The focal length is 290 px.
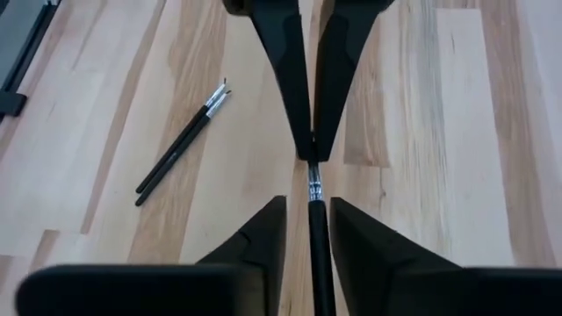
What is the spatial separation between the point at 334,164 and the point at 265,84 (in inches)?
4.25

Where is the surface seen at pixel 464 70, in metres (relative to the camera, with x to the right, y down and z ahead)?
(0.176, -0.085, 0.273)

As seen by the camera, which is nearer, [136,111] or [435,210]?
[435,210]

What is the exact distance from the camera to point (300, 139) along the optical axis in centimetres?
10.9

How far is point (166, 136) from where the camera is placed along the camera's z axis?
0.281 metres

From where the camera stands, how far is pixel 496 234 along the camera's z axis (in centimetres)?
22.3

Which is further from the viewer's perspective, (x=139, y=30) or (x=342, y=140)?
(x=139, y=30)

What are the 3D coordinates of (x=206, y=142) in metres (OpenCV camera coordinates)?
(-0.071, -0.016, 0.274)

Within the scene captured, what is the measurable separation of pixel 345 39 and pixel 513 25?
29.6 centimetres

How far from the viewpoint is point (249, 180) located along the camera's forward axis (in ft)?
0.845

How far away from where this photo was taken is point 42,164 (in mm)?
284

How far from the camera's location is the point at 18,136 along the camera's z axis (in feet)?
0.978

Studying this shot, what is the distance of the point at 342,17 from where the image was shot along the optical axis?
0.097m

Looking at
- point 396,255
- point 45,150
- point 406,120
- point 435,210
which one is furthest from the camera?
point 45,150

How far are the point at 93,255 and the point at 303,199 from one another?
19.0 centimetres

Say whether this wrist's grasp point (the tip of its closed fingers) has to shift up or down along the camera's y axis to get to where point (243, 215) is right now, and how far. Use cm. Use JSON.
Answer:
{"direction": "down", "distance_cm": 3.0}

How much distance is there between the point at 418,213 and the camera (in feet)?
0.767

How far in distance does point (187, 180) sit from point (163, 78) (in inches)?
4.73

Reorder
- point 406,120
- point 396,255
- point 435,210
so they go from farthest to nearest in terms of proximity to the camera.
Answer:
point 406,120 → point 435,210 → point 396,255

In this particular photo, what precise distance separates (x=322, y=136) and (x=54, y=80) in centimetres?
35.3

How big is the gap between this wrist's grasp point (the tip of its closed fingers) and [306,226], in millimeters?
136

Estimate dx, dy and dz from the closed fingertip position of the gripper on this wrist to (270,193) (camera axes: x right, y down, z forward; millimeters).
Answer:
(-20, 12, 143)

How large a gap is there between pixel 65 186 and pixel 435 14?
0.412m

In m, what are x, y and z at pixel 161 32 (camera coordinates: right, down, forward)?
(-0.138, -0.146, 0.327)

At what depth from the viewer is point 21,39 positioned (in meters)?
0.344

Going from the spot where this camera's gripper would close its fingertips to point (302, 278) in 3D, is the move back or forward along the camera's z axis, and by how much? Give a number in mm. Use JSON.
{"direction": "forward", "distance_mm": 117}
